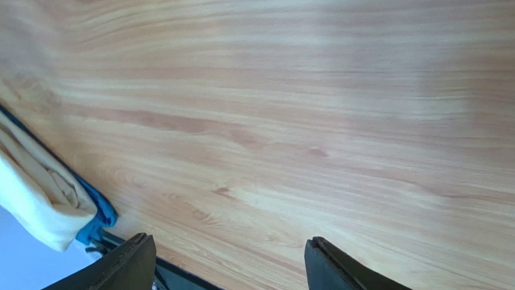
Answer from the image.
Check whether the cloth seen at (13, 169) lies right of the TCP.

no

Moving forward 0.4 m along where it's aimed, does the hand stay short of the cloth seen at (13, 169)?

no

